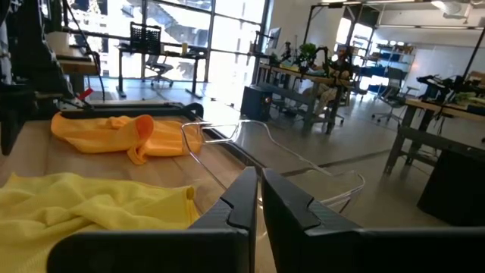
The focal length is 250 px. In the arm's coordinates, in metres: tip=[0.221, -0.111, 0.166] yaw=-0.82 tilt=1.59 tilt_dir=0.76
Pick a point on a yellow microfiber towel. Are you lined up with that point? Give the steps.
Yellow microfiber towel: pixel (59, 205)
Spot straight below the gripper: below the picture
Error right in the picture ≈ -0.232 m
Error up in the picture ≈ 0.184 m
Picture right, in the arm's axes = (cos(yaw), sin(yaw)) = (cos(-0.82), sin(-0.82)) = (0.682, -0.731)
Picture up, in the arm's axes = (-sin(yaw), cos(yaw)) = (0.731, 0.682)
Move = error right × picture right + error up × picture up = -0.232 × (0.682, -0.731) + 0.184 × (0.731, 0.682) = (-0.024, 0.295) m
New position = tip + move = (0.221, -0.111) + (-0.024, 0.295) = (0.197, 0.184) m
Length of the move = √((-0.024)² + 0.295²) = 0.296 m
Lined up (within 0.02 m)? 0.296 ≥ 0.02, so no
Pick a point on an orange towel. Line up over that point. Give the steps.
Orange towel: pixel (142, 136)
Spot straight below the gripper: below the picture
Error right in the picture ≈ -0.191 m
Error up in the picture ≈ 0.368 m
Picture right, in the arm's axes = (cos(yaw), sin(yaw)) = (cos(-0.82), sin(-0.82)) = (0.682, -0.731)
Picture up, in the arm's axes = (-sin(yaw), cos(yaw)) = (0.731, 0.682)
Move = error right × picture right + error up × picture up = -0.191 × (0.682, -0.731) + 0.368 × (0.731, 0.682) = (0.139, 0.391) m
New position = tip + move = (0.221, -0.111) + (0.139, 0.391) = (0.360, 0.280) m
Length of the move = √(0.139² + 0.391²) = 0.415 m
Lined up before the move (within 0.02 m)? 0.415 ≥ 0.02, so no
